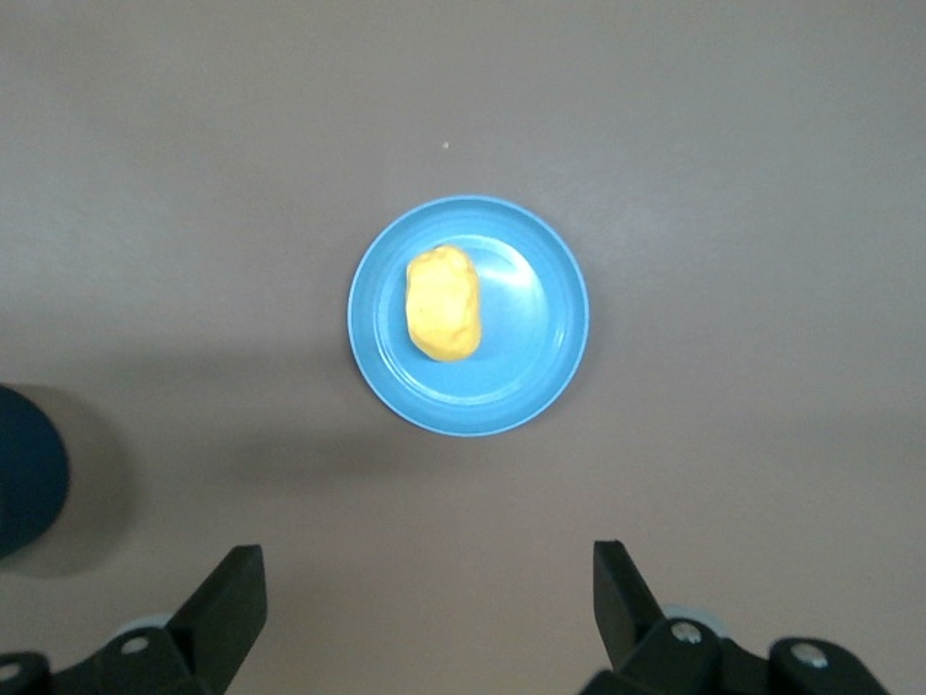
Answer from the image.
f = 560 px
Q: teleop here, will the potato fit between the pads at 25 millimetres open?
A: No.
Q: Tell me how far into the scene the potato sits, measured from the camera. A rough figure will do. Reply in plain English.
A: Roughly 426 millimetres from the viewpoint.
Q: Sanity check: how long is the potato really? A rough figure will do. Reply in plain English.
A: 90 millimetres, roughly.
